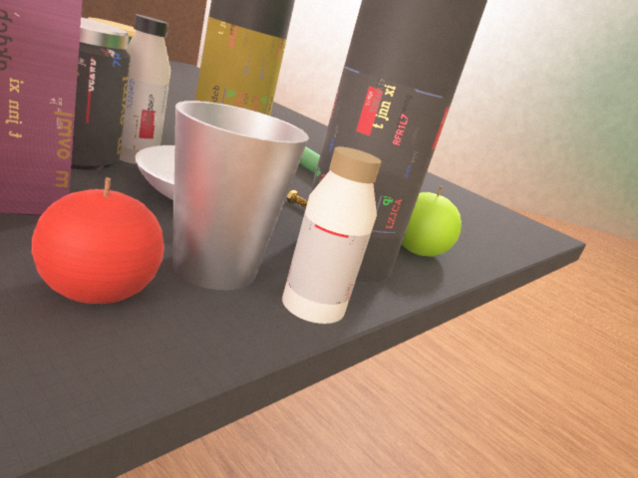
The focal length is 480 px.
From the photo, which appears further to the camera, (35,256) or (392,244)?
(392,244)

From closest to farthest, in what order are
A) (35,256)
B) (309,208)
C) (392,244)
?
(35,256) < (309,208) < (392,244)

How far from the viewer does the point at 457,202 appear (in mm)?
718

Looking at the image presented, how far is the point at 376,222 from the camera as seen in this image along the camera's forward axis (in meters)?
0.372

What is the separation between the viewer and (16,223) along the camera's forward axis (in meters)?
0.340

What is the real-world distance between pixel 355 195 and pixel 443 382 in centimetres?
120.2

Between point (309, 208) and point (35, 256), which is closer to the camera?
point (35, 256)

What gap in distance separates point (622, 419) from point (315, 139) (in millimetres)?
1294

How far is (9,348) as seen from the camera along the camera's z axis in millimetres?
235

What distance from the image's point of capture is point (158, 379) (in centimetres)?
24.0

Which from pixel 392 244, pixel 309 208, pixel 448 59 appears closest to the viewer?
pixel 309 208

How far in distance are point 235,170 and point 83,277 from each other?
0.098 metres

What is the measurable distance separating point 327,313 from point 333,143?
0.132 meters

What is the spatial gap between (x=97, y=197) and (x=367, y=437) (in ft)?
3.241

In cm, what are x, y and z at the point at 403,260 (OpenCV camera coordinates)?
(8.1, 2.0, 45.8)

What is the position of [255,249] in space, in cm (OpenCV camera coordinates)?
(-4.2, 0.7, 32.4)

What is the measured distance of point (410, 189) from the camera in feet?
1.218

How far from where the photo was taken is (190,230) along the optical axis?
1.015 ft

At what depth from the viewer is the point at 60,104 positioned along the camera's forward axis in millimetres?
331

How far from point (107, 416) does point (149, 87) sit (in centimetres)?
35.7

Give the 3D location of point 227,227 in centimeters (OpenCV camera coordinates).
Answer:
(-5.6, -0.7, 30.4)

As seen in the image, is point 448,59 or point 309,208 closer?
point 309,208

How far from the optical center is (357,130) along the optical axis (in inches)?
13.84
